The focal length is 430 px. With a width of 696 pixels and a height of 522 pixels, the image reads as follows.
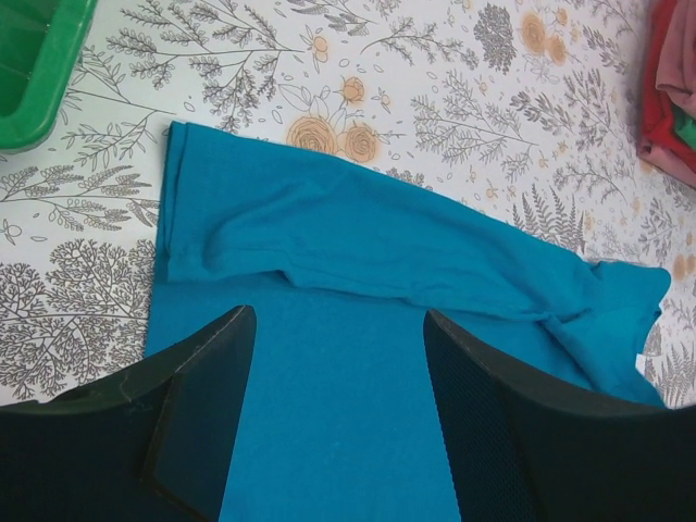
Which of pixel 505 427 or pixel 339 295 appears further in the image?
pixel 339 295

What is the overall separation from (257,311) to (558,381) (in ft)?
0.703

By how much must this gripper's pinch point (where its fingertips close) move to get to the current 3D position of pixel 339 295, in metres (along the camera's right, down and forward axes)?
(0.002, 0.004, 0.158)

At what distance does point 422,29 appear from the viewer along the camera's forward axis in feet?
1.132

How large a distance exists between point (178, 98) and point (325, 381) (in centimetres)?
20.7

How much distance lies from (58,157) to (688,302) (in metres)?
0.799

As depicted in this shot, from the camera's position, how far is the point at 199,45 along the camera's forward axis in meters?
0.254

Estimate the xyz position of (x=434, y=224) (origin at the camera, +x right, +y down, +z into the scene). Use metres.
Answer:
(0.078, -0.033, 0.350)

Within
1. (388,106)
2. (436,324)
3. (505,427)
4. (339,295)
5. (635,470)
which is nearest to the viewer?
(635,470)

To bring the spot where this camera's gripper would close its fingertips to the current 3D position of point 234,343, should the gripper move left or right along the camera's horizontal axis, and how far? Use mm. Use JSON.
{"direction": "left", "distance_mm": 29}

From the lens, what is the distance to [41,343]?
0.217 m

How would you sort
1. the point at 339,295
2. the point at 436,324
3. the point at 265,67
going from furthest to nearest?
the point at 339,295 → the point at 265,67 → the point at 436,324

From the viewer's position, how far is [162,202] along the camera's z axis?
24.5cm

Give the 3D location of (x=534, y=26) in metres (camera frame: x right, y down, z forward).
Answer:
(0.196, -0.239, 0.423)

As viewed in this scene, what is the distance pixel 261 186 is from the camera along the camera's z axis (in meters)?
0.269

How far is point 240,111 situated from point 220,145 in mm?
32

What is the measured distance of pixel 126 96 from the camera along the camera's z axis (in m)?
0.234

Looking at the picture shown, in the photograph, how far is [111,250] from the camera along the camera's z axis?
232 millimetres

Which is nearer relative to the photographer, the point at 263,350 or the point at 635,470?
the point at 635,470

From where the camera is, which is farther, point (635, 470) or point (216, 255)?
point (216, 255)

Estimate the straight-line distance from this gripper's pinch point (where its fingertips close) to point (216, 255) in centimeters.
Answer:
11.7

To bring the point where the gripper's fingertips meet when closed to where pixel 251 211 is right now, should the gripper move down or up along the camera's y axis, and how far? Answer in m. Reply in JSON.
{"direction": "up", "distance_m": 0.051}

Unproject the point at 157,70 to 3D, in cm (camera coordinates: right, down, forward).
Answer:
(-10.4, -11.2, 24.2)

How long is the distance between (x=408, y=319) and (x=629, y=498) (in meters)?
0.295

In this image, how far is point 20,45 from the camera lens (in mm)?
207

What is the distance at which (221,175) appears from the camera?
255 millimetres

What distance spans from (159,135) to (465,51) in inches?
10.84
